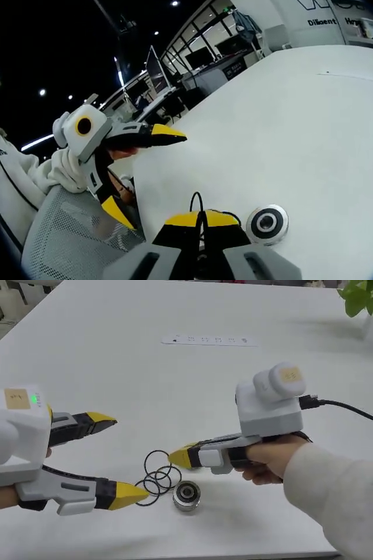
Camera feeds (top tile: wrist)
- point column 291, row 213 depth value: 0.10 m.
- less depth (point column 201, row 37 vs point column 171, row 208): Point column 171, row 208.
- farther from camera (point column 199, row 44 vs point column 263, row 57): Point column 199, row 44.
